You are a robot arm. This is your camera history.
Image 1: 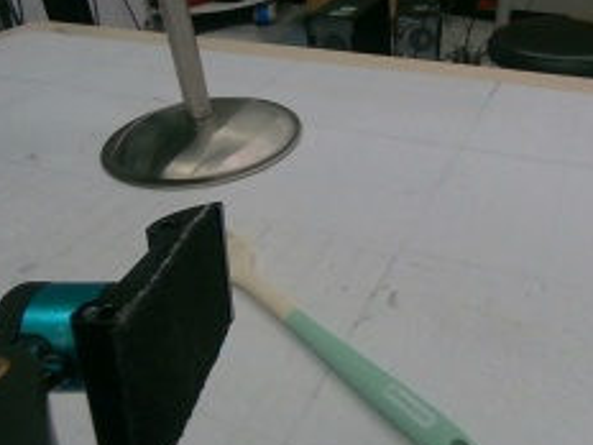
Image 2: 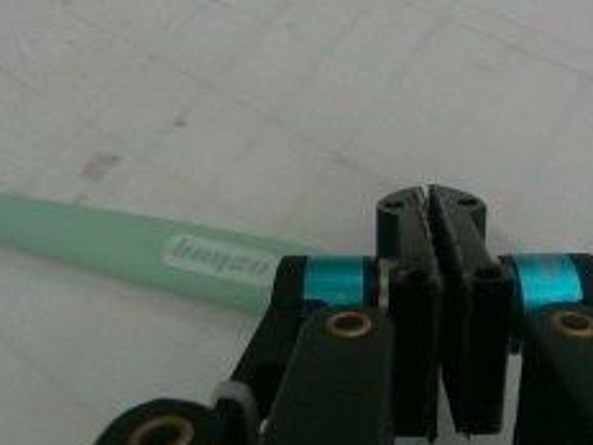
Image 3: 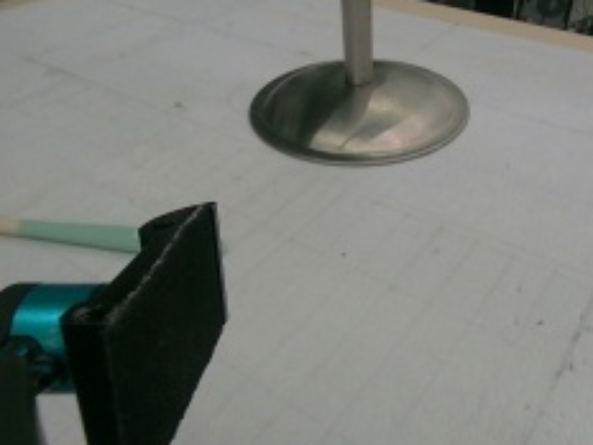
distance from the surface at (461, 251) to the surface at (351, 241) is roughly 0.053 m
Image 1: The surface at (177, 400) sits 0.083 m from the camera.
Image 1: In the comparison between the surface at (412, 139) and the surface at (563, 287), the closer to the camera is the surface at (563, 287).
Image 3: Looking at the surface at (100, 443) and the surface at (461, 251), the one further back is the surface at (461, 251).
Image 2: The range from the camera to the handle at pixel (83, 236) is 0.127 m.
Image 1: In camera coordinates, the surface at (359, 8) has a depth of 1.853 m.
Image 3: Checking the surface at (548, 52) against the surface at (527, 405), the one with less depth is the surface at (527, 405).
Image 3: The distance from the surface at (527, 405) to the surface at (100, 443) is 0.169 m.
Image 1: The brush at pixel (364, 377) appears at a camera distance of 0.230 m.
